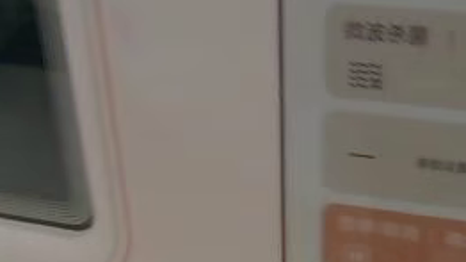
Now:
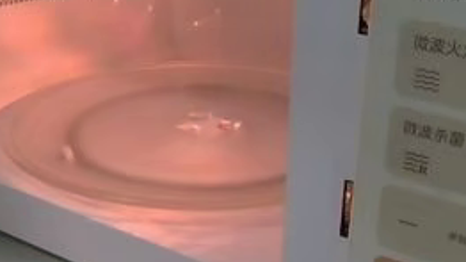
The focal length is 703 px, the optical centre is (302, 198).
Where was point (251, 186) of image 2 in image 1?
hidden
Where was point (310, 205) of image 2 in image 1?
[228, 154]
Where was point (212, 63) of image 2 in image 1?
hidden
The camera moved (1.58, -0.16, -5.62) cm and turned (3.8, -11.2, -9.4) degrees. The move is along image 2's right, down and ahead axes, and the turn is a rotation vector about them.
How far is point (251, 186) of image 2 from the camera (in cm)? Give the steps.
In image 1: hidden, so can't triangulate
Estimated depth ~ 39.7 cm
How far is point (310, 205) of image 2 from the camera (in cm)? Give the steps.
In image 1: (228, 154)
Lens distortion: small
Without the rotation = (228, 154) rotated by (-3.8, 11.2, 9.4) degrees = (370, 200)
Disparity in x = 370 - 310 = 60 px
Pixels from centre = 370 - 302 = 68 px
Depth = (focal length * move right - pixels from centre * move ahead) / disparity = (703 * 1.58 - 68 * (-5.62)) / 60 = (1110.74 - (-382.16)) / 60 = 1492.9 / 60 = 24.9 cm
